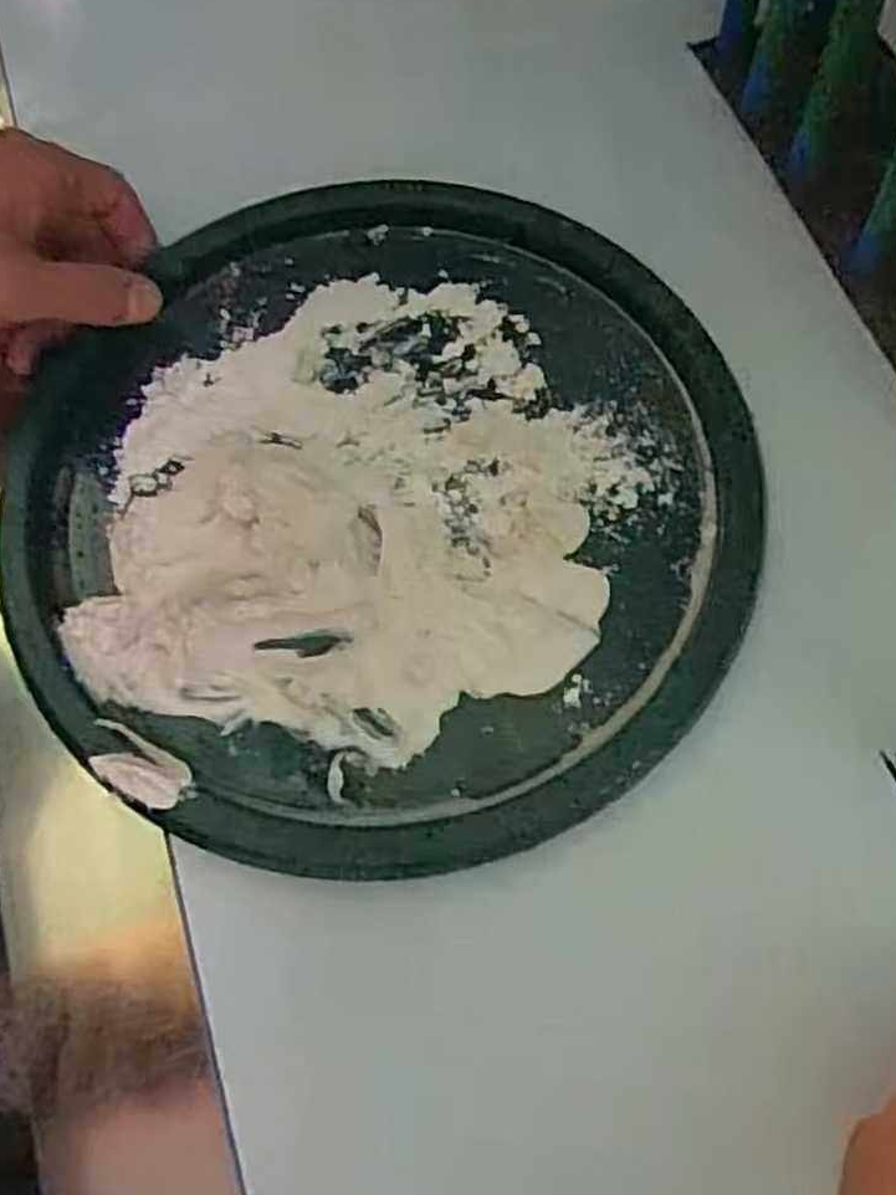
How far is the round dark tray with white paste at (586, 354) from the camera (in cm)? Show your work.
Edges: (0, 528), (767, 528)
Physical size: about 31.5 cm
Size in pixels = 767 - 0 = 767 px
Focal length: about 920 px
Depth = focal length * physical size / size in pixels = 920 * 31.5 / 767 = 37.8 cm
